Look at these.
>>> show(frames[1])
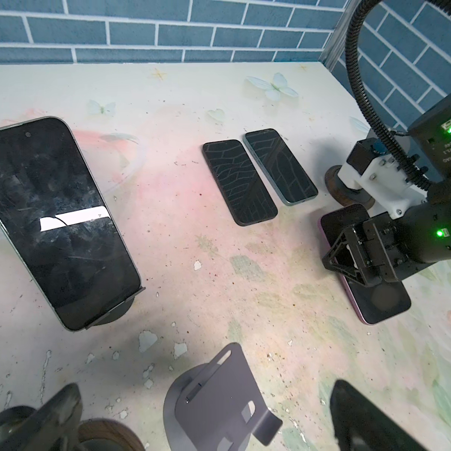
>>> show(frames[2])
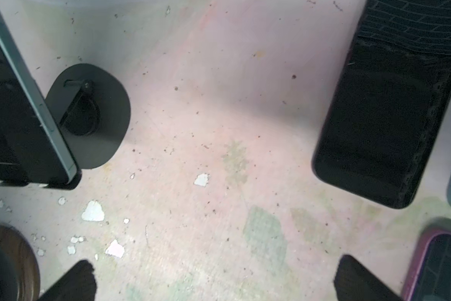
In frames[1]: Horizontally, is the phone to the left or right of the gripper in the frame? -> left
